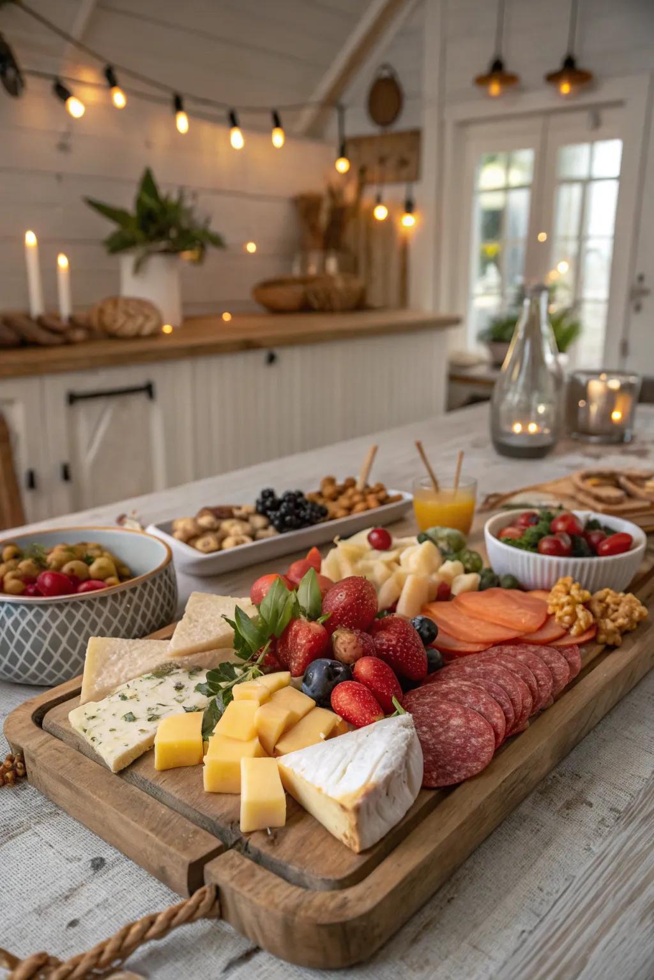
The white cheese slice @ (358, 779): how wide?
A) 0.17 m
B) 0.08 m
B) 0.08 m
The glass bottle: how wide?
A) 0.06 m
B) 0.09 m
B) 0.09 m
Bigger object, the white fluted bowl @ (562, 566) or the glass bottle? answer pls
A) the glass bottle
B) the white fluted bowl
A) the glass bottle
How long is the lit candle @ (33, 274) please?
A) 0.07 m
B) 0.16 m
B) 0.16 m
